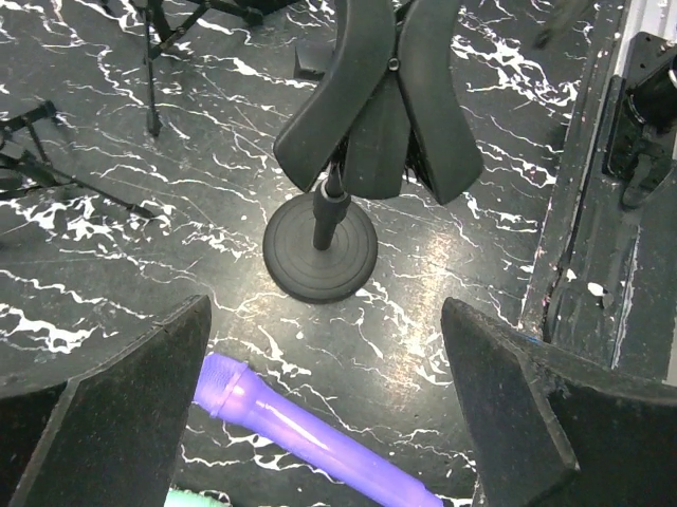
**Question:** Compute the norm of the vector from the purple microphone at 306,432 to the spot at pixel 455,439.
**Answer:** 14.2 centimetres

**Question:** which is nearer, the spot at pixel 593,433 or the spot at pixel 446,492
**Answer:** The spot at pixel 593,433

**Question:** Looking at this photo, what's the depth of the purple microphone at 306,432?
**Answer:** 33.5 centimetres

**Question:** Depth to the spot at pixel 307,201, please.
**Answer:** 41.3 centimetres

